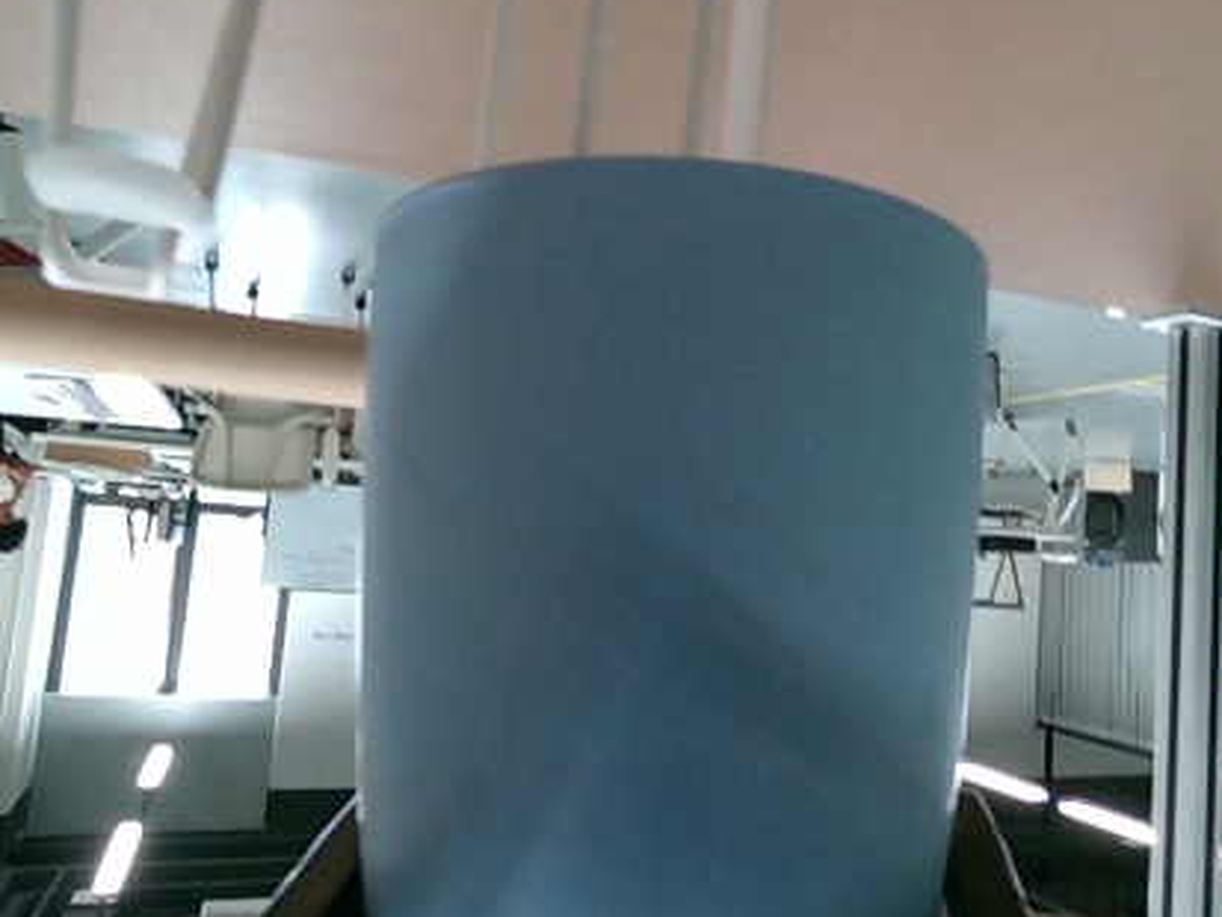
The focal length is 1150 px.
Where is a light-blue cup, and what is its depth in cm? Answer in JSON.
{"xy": [667, 622], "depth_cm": 10.4}
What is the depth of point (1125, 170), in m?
0.541
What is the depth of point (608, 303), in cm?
10.3
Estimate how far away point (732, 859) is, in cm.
10.6
